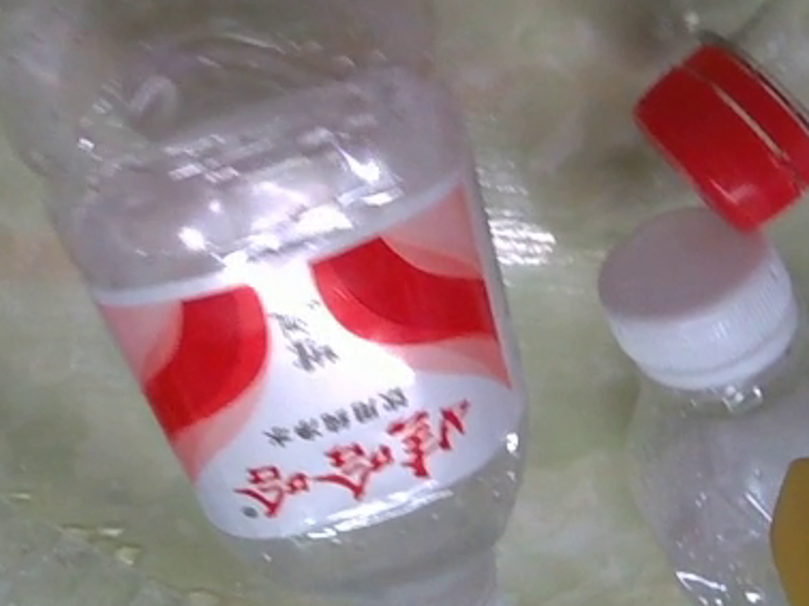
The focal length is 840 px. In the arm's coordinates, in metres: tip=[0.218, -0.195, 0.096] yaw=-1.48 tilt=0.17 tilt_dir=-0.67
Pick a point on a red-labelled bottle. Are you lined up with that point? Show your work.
Red-labelled bottle: pixel (302, 356)
Where the gripper would land: (336, 337)
Offset right in the image ≈ -0.005 m
Offset up in the image ≈ -0.004 m
Image right, in the arm's axes = (cos(yaw), sin(yaw)) = (cos(-1.48), sin(-1.48)) = (0.091, -0.996)
Image up, in the arm's axes = (-sin(yaw), cos(yaw)) = (0.996, 0.091)
Move = offset right * image right + offset up * image up = -0.005 * (0.091, -0.996) + (-0.004) * (0.996, 0.091) = (-0.004, 0.005) m
Target = tip + move = (0.218, -0.195) + (-0.004, 0.005) = (0.214, -0.190) m
Distance to move = sqrt((-0.004)^2 + 0.005^2) = 0.006 m
Lined up (within 0.02 m)? 0.006 < 0.02, so yes
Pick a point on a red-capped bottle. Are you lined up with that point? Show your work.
Red-capped bottle: pixel (741, 131)
Where the gripper would land: (336, 337)
Offset right in the image ≈ 0.065 m
Offset up in the image ≈ 0.021 m
Image right, in the arm's axes = (cos(yaw), sin(yaw)) = (cos(-1.48), sin(-1.48)) = (0.091, -0.996)
Image up, in the arm's axes = (-sin(yaw), cos(yaw)) = (0.996, 0.091)
Move = offset right * image right + offset up * image up = 0.065 * (0.091, -0.996) + 0.021 * (0.996, 0.091) = (0.027, -0.063) m
Target = tip + move = (0.218, -0.195) + (0.027, -0.063) = (0.245, -0.258) m
Distance to move = sqrt(0.027^2 + (-0.063)^2) = 0.069 m
Lined up (within 0.02 m)? 0.069 >= 0.02, so no
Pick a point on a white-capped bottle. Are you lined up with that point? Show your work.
White-capped bottle: pixel (698, 303)
Where the gripper would land: (336, 337)
Offset right in the image ≈ 0.062 m
Offset up in the image ≈ -0.009 m, ignoring height (the point only appears above the landing spot because of the viewpoint)
Image right, in the arm's axes = (cos(yaw), sin(yaw)) = (cos(-1.48), sin(-1.48)) = (0.091, -0.996)
Image up, in the arm's axes = (-sin(yaw), cos(yaw)) = (0.996, 0.091)
Move = offset right * image right + offset up * image up = 0.062 * (0.091, -0.996) + (-0.009) * (0.996, 0.091) = (-0.003, -0.063) m
Target = tip + move = (0.218, -0.195) + (-0.003, -0.063) = (0.215, -0.258) m
Distance to move = sqrt((-0.003)^2 + (-0.063)^2) = 0.063 m
Lined up (within 0.02 m)? 0.063 >= 0.02, so no
